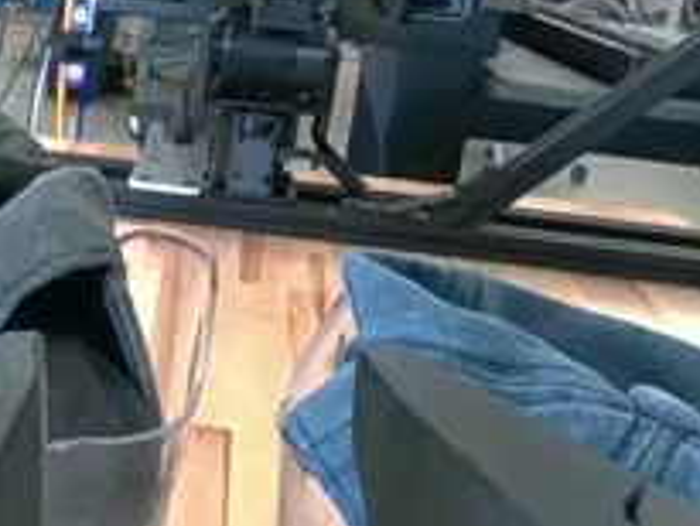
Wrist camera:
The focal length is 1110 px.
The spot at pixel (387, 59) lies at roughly 99.8 cm from the camera.
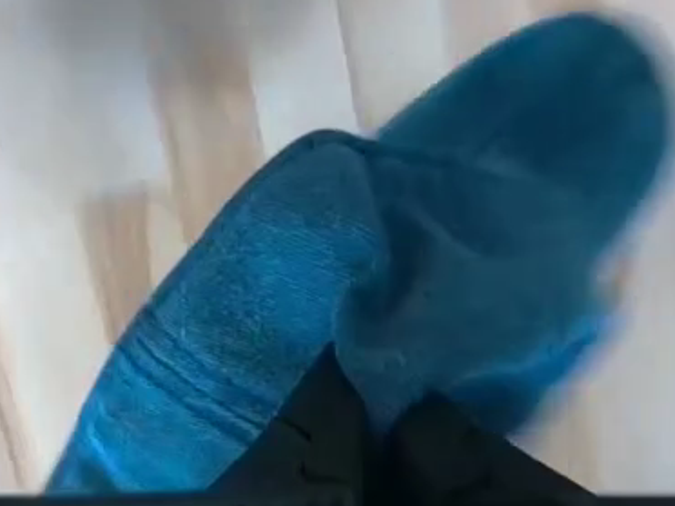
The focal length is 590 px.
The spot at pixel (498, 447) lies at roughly 6.9 cm from the camera.
